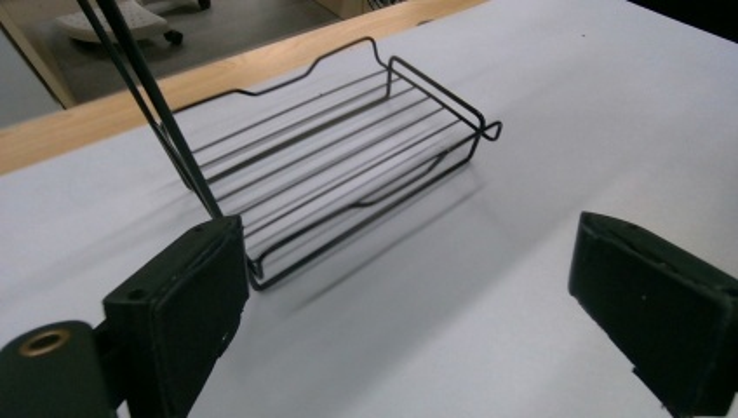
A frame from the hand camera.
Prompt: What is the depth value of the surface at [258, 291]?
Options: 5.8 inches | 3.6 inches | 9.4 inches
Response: 9.4 inches

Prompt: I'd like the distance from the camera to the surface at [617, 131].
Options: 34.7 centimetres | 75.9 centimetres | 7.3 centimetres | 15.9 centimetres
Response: 34.7 centimetres

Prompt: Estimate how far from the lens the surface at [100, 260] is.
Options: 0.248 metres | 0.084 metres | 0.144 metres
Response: 0.248 metres

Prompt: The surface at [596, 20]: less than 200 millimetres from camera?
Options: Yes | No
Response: No

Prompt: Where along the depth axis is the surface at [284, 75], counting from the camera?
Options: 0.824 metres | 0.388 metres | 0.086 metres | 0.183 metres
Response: 0.388 metres

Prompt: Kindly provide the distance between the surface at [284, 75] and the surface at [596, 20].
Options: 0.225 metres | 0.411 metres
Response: 0.411 metres

